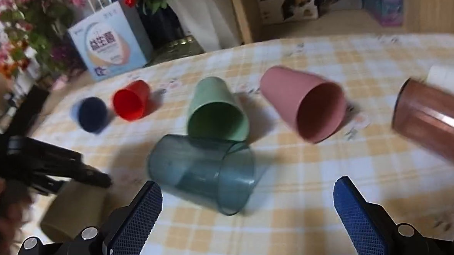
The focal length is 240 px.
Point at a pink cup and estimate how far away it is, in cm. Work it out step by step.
Position in the image: (314, 99)
Edge pixels: (283, 120), (322, 78)
Span in the image = √((322 − 283)² + (120 − 78)²) = 57 px
True span ≈ 6.2 cm
Depth = focal length × true span / span in the image = 240 × 6.2 / 57 = 26.1 cm
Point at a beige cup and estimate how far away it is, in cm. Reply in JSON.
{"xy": [77, 205], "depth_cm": 21.0}
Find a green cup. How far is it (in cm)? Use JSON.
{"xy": [216, 115], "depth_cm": 30.3}
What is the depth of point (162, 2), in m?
0.438
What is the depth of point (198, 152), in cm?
20.6
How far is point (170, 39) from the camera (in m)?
0.798
